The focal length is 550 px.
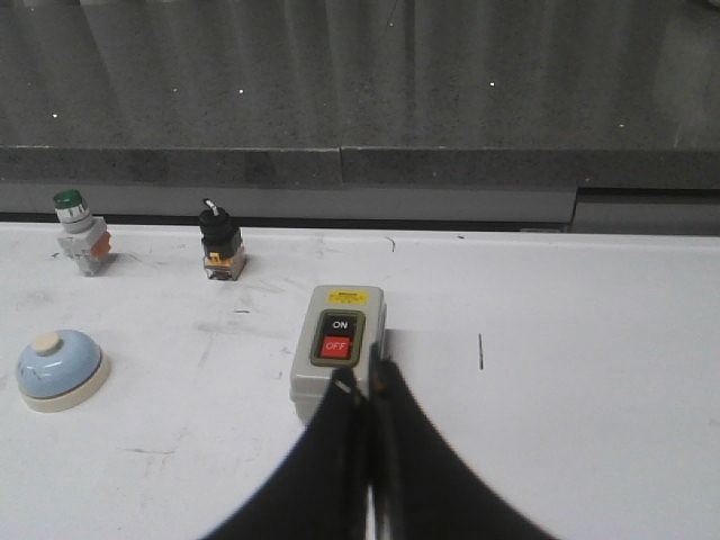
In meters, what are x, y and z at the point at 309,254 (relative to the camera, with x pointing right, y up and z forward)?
(-0.053, 0.003, 0.537)

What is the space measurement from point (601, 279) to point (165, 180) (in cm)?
42.3

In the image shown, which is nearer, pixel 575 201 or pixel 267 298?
pixel 267 298

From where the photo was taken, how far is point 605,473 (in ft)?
1.104

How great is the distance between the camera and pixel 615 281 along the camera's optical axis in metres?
0.474

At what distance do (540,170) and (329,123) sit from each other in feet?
0.691

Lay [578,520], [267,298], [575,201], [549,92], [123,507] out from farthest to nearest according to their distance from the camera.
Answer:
[549,92]
[575,201]
[267,298]
[123,507]
[578,520]

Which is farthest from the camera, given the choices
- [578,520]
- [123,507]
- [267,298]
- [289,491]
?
[267,298]

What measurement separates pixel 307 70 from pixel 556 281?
1.348ft

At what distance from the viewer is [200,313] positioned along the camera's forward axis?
18.87 inches

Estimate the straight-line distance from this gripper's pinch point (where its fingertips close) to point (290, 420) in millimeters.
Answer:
283

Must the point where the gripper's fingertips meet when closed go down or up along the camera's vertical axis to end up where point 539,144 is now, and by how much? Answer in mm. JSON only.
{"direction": "up", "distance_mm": 132}

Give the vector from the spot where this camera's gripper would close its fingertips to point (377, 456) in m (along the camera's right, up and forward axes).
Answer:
(0.001, 0.001, -0.031)

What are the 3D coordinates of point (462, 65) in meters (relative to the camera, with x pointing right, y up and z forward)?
(0.119, 0.232, 0.668)

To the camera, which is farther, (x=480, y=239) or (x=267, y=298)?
(x=480, y=239)

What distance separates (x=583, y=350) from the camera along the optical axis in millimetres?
415

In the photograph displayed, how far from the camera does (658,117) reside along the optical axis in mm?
516

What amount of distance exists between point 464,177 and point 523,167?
2.08 inches

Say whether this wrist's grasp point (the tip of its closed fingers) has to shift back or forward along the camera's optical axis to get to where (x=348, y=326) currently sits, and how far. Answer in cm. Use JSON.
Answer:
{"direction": "forward", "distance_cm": 26.2}

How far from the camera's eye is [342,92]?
2.046 ft

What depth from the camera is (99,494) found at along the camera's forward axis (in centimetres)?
34.7

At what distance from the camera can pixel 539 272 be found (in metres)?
0.492

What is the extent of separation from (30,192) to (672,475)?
2.103 ft

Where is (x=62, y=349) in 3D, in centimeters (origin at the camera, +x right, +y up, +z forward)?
(-22.0, -6.6, 40.4)

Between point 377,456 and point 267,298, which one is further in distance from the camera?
point 267,298

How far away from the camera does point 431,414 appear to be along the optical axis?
14.97 inches

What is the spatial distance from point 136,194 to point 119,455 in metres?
0.301
